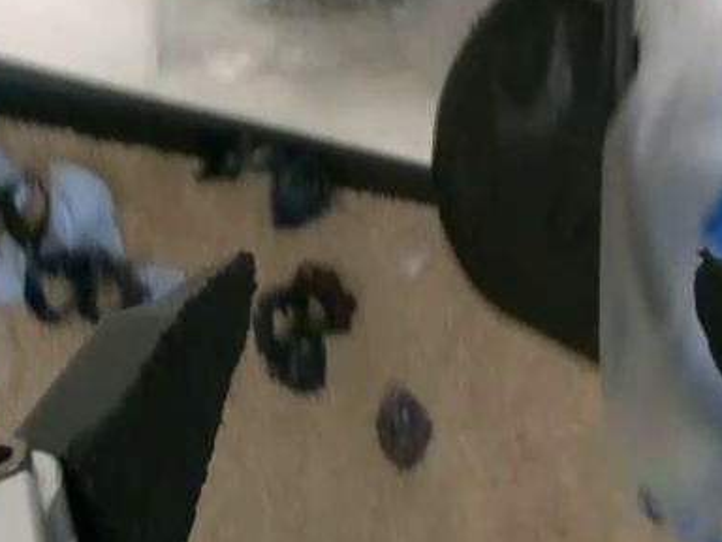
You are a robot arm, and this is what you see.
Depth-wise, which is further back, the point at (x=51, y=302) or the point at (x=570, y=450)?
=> the point at (x=570, y=450)
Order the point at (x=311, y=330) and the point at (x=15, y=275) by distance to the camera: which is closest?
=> the point at (x=15, y=275)
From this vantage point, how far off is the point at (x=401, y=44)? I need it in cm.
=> roughly 43.5 cm
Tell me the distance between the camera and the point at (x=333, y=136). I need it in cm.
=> roughly 61.1 cm
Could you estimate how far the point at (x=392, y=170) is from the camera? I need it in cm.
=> roughly 66.1 cm
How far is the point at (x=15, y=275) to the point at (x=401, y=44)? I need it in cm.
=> roughly 32.0 cm
